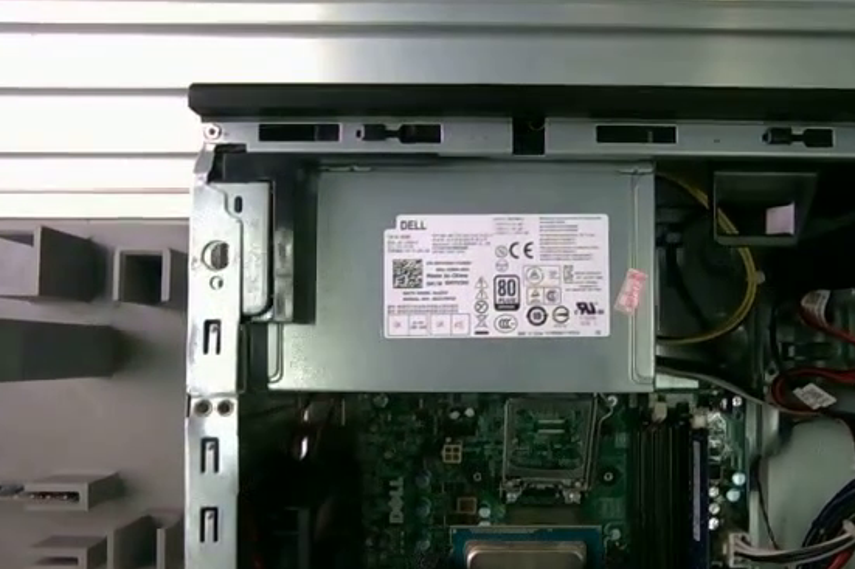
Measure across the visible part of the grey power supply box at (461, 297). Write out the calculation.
True size ≈ 7.9 cm
Endpoints: (461, 162), (461, 391)
Size in pixels = 391 - 162 = 229 px
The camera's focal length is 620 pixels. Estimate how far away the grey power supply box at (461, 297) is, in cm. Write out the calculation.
Distance from the camera = focal length * true size / size in pixels = 620 * 7.9 / 229 = 21.4 cm
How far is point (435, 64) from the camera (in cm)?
37.4
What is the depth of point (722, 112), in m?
0.20
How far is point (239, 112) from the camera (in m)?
0.20
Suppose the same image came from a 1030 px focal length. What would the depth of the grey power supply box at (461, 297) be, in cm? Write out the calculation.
Distance from the camera = focal length * true size / size in pixels = 1030 * 7.9 / 229 = 35.5 cm
